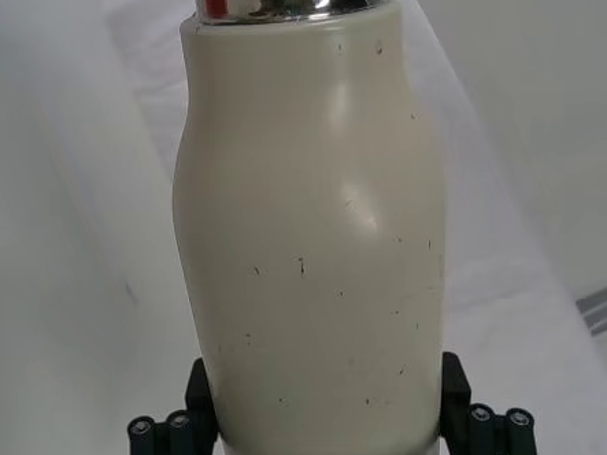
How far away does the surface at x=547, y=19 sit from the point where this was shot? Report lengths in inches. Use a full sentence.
Looking through the camera, the surface at x=547, y=19 is about 27.3 inches away.
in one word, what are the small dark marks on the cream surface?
specks
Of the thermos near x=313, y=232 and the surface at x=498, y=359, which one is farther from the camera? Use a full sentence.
Out of the surface at x=498, y=359 and the thermos near x=313, y=232, the one further from the camera is the surface at x=498, y=359.
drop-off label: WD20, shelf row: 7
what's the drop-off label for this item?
it's WD20
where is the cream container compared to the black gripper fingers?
it's between the two black gripper fingers.
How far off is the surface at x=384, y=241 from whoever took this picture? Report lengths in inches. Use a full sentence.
The surface at x=384, y=241 lies at roughly 4.7 inches from the camera.
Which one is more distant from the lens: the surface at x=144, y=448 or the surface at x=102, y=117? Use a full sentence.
Checking the surface at x=144, y=448 against the surface at x=102, y=117, the farther from the camera turns out to be the surface at x=102, y=117.
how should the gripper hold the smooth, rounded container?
grip both sides evenly and gently
